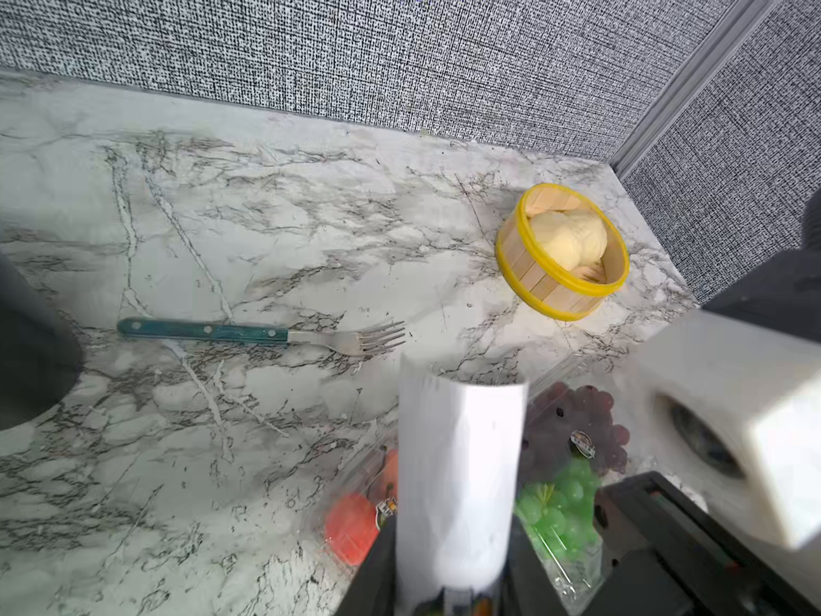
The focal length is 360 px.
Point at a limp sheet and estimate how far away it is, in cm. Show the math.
Pixel: (458, 474)
Endpoints: (450, 587), (464, 382)
Size in the image = √((464 − 450)² + (587 − 382)²) = 205 px
Actual size ≈ 3.7 cm
Distance from the camera = focal length × actual size / size in the image = 360 × 3.7 / 205 = 6.5 cm
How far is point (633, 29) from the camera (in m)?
0.516
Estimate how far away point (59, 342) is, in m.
0.225
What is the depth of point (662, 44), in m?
0.551
